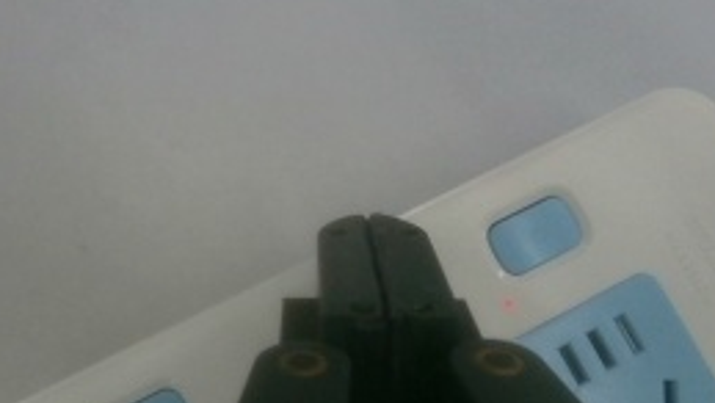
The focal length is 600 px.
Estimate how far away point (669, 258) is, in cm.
11.8
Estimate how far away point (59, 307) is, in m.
0.144
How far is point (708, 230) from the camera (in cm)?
12.0
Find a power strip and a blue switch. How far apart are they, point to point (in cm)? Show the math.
Power strip: at (625, 252), depth ≈ 11.8 cm
Blue switch: at (536, 233), depth ≈ 11.9 cm
Gap in the image plane ≈ 1.8 cm
Depth gap = 11.9 - 11.8 = 0.1 cm
Straight-line distance = √(gap in the image plane² + depth gap²) = √(1.8² + 0.1²) = 1.8 cm
